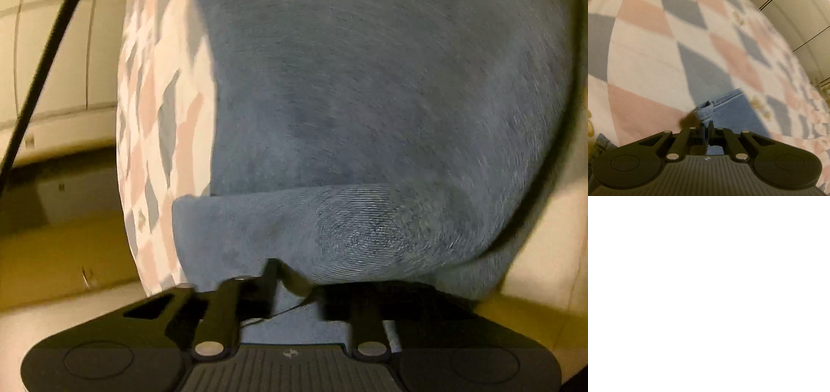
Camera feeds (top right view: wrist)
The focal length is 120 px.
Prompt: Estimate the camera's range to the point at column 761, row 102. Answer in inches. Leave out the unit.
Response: 11.1

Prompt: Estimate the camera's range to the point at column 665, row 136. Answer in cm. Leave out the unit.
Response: 8.5

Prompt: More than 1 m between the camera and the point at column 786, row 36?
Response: Yes.

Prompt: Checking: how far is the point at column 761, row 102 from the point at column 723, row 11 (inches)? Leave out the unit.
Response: 13.3

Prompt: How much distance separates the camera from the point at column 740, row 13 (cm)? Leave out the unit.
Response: 40.1

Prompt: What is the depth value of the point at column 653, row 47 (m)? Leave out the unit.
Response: 0.170

